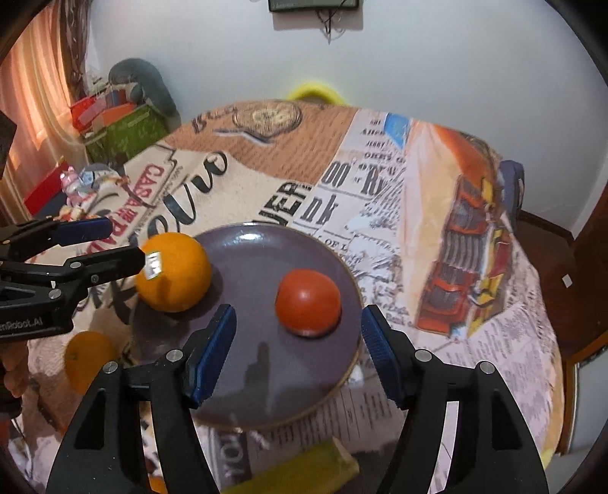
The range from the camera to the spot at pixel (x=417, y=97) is 82.3 cm.
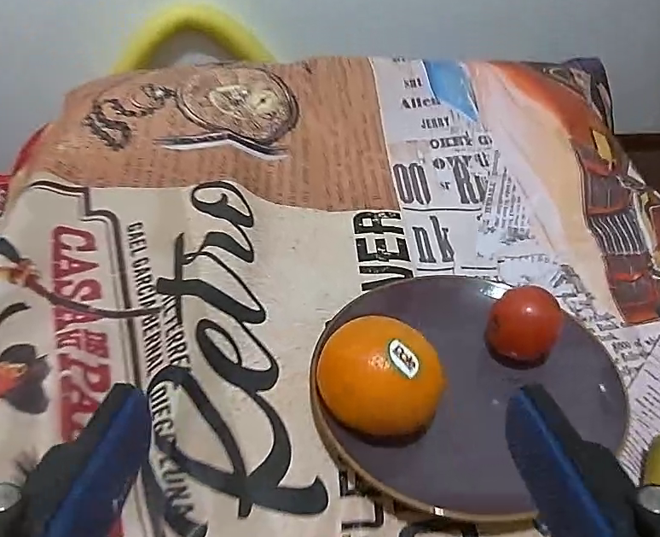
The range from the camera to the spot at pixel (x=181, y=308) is 33.0 cm.
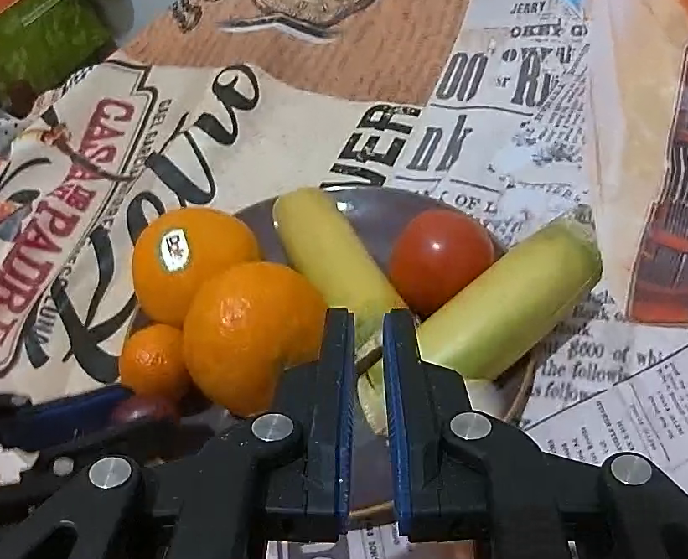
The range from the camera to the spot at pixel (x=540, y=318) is 18.9 cm.
